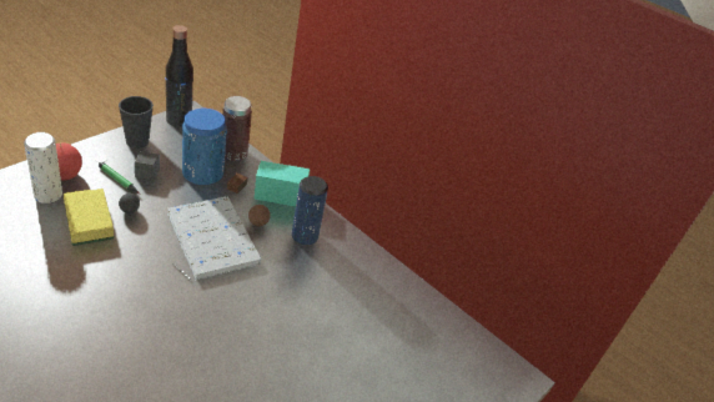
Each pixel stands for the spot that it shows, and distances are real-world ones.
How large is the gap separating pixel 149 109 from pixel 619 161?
943 mm

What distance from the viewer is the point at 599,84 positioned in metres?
1.23

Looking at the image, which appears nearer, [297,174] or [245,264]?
[245,264]

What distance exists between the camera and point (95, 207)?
1.19 m

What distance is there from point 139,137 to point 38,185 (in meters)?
0.25

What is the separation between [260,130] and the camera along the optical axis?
292.1 centimetres

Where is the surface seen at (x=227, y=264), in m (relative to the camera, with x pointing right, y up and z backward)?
(-0.232, -0.112, -1.169)

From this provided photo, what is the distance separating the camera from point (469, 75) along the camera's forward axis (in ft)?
4.62

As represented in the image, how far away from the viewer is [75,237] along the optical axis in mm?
1140

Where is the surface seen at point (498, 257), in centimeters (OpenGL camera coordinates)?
(32.2, -12.9, -155.7)

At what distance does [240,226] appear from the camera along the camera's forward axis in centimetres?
124.6

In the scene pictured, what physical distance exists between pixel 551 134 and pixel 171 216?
75.9 cm

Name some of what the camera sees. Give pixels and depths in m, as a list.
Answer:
- jar (237,127): 1.351 m
- can (43,167): 1.158 m

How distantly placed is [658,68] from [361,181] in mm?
819

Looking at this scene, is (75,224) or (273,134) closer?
(75,224)

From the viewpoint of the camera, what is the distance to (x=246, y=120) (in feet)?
4.43

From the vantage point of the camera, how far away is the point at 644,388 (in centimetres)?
222.3

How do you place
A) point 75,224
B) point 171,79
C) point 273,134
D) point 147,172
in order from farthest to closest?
point 273,134 → point 171,79 → point 147,172 → point 75,224
